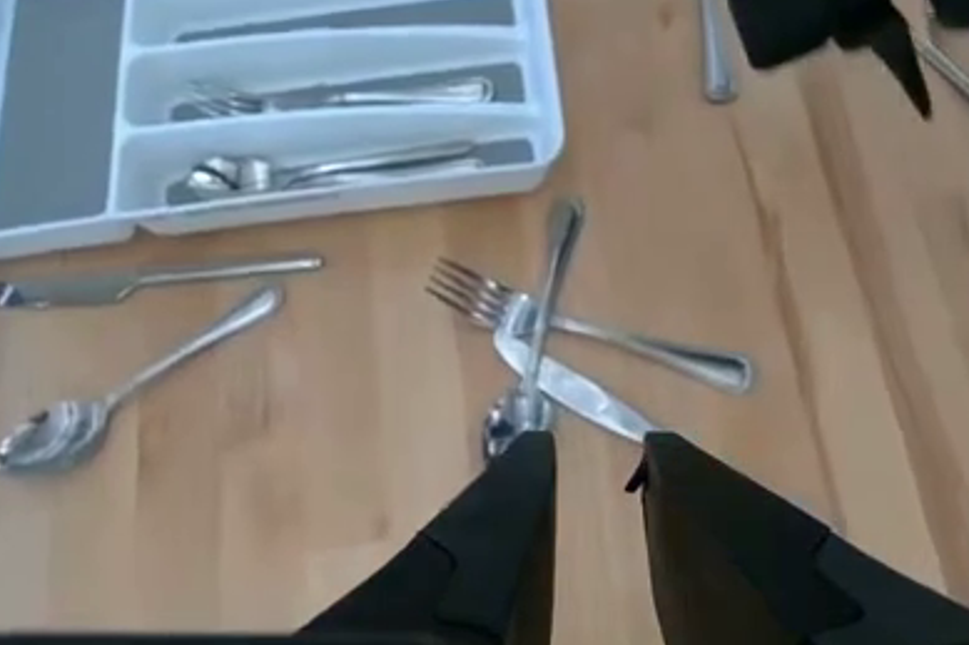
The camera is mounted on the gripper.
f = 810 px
fingertip advance needed to reach the spoon at [56, 442] (cm):
29.7
sideways alignment to the spoon at [56, 442] (cm):
left: 27.6
